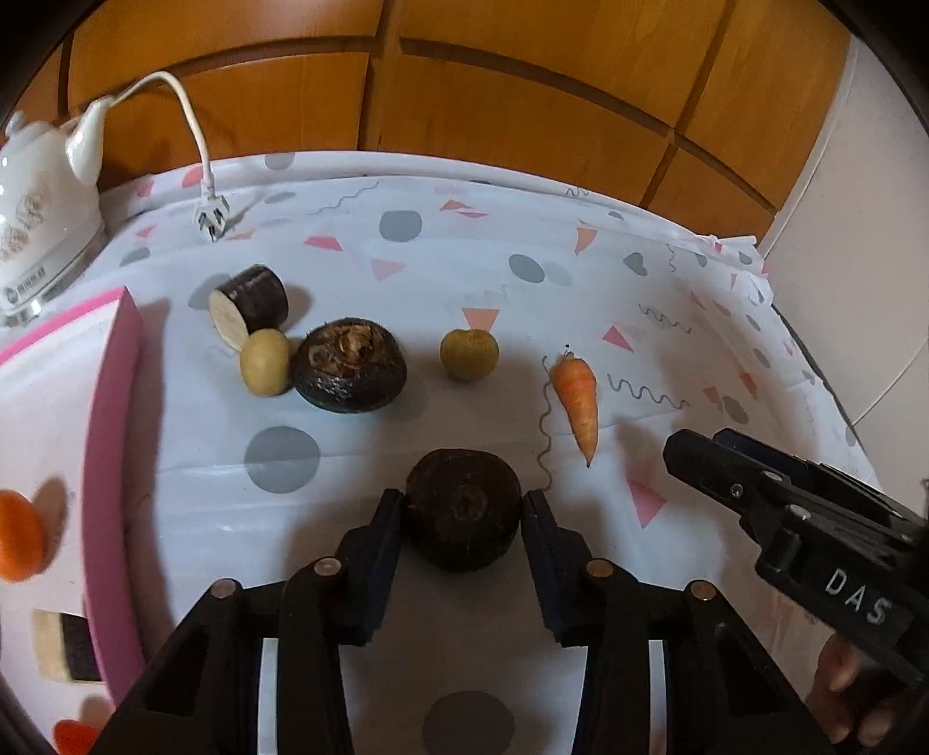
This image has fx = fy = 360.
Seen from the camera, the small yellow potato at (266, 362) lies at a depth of 12.8 cm.
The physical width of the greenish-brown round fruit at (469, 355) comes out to 2.8 cm.
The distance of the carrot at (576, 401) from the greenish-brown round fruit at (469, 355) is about 5.9 cm.
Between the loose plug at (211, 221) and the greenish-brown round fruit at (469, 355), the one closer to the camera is the greenish-brown round fruit.
